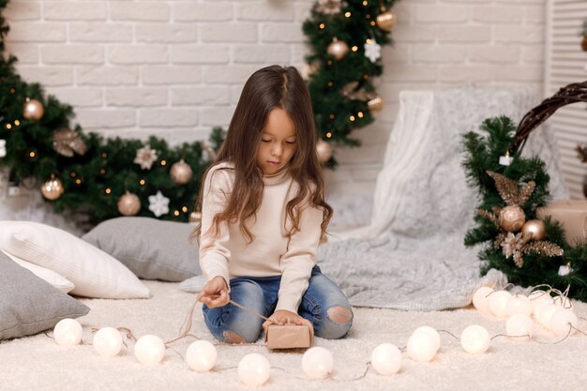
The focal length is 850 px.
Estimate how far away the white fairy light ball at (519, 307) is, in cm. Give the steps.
Opposite edges: (506, 305), (531, 305)
Real size ≈ 6.3 cm
Size in pixels = 531 − 506 = 25 px
Depth = focal length × real size ÷ size in pixels = 850 × 6.3 ÷ 25 = 214.2 cm
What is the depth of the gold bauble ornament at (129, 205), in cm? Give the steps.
Opposite edges: (128, 191), (128, 216)
Real size ≈ 9.1 cm
Size in pixels = 216 − 191 = 25 px
Depth = focal length × real size ÷ size in pixels = 850 × 9.1 ÷ 25 = 309.4 cm
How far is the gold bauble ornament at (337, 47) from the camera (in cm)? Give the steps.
Opposite edges: (329, 43), (346, 54)
Real size ≈ 7.7 cm
Size in pixels = √((346 − 329)² + (54 − 43)²) = 20 px
Depth = focal length × real size ÷ size in pixels = 850 × 7.7 ÷ 20 = 327.2 cm
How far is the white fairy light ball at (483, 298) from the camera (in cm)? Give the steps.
Opposite edges: (486, 286), (478, 310)
Real size ≈ 6.8 cm
Size in pixels = √((486 − 478)² + (310 − 286)²) = 25 px
Depth = focal length × real size ÷ size in pixels = 850 × 6.8 ÷ 25 = 231.2 cm
